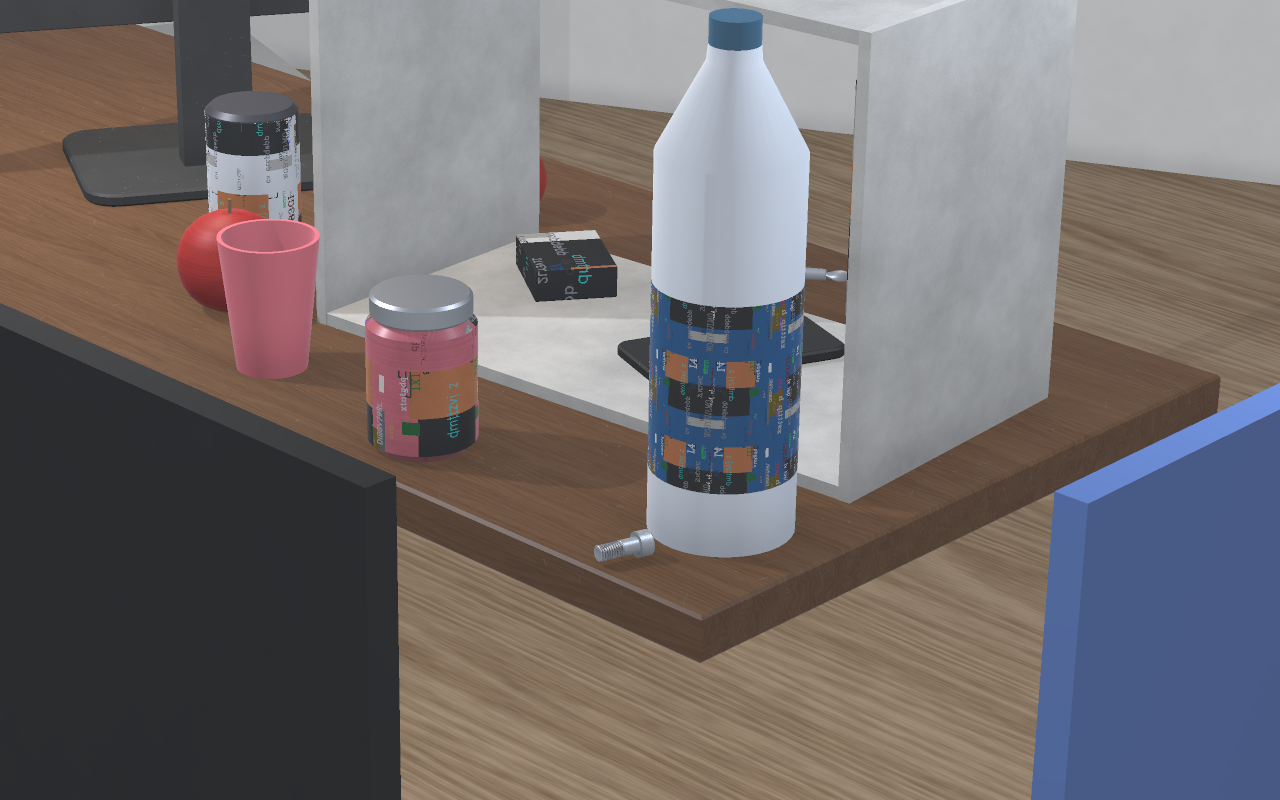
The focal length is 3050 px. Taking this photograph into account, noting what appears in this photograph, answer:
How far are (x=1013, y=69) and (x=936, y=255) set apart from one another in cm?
12.4

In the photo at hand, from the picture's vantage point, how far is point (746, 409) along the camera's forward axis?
1731 millimetres

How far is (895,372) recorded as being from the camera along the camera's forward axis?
6.035 ft

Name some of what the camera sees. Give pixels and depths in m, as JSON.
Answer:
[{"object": "can", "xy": [254, 154], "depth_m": 2.134}, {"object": "box", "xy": [566, 265], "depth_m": 2.118}]

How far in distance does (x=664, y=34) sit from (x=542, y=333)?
8.799ft

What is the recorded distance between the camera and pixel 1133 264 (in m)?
4.14

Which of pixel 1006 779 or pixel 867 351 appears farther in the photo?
pixel 1006 779

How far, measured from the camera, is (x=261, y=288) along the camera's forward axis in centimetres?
197.0

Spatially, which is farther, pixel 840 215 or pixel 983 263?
pixel 840 215

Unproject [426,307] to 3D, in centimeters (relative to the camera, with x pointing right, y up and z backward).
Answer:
(-12.9, 5.6, -184.5)

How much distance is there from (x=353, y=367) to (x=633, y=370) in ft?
0.61

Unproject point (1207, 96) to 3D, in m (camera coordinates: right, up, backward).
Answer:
(0.828, 0.443, -4.449)

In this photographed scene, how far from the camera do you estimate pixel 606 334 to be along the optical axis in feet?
6.77

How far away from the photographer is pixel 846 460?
182.8 cm

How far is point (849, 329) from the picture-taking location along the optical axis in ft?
5.90

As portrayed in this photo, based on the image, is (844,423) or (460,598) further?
(460,598)

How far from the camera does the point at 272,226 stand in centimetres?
201.8
